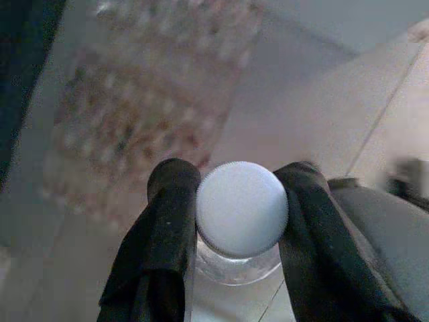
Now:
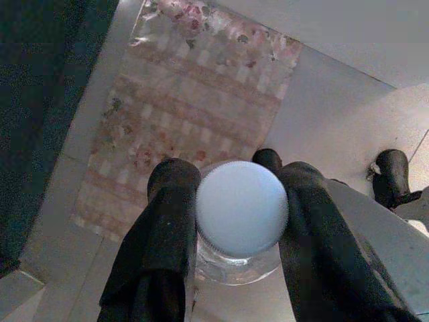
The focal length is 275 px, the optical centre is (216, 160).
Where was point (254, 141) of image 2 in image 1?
[216, 110]
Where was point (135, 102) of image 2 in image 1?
[98, 71]
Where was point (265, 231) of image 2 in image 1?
moved
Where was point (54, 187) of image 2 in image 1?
[19, 158]
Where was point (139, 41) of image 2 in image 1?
[101, 6]
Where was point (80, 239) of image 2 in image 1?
[46, 210]
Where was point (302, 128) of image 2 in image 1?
[264, 98]
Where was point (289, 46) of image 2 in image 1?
[250, 13]
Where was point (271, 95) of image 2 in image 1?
[233, 64]
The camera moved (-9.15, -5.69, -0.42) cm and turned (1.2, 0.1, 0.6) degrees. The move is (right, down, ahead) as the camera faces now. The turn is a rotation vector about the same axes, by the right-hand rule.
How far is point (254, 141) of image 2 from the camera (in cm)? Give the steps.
In image 1: (216, 110)
Lens distortion: small
Corrected for the turn = (216, 110) rotated by (-1.2, -0.1, -0.6) degrees = (215, 116)
Disparity in x = 215 - 254 = -39 px
Pixels from centre = 215 - 216 = -1 px
Depth = (focal length * move right - pixels from centre * move ahead) / disparity = (275 * (-9.15) - (-1) * (-0.42)) / (-39) = (-2516.25 - 0.42) / (-39) = -2516.67 / (-39) = 64.5 cm
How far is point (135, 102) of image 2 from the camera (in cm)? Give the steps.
In image 1: (98, 71)
Lens distortion: small
Corrected for the turn = (98, 71) rotated by (-1.2, -0.1, -0.6) degrees = (97, 78)
Disparity in x = 97 - 135 = -38 px
Pixels from centre = 97 - 216 = -119 px
Depth = (focal length * move right - pixels from centre * move ahead) / disparity = (275 * (-9.15) - (-119) * (-0.42)) / (-38) = (-2516.25 - 49.98) / (-38) = -2566.23 / (-38) = 67.5 cm
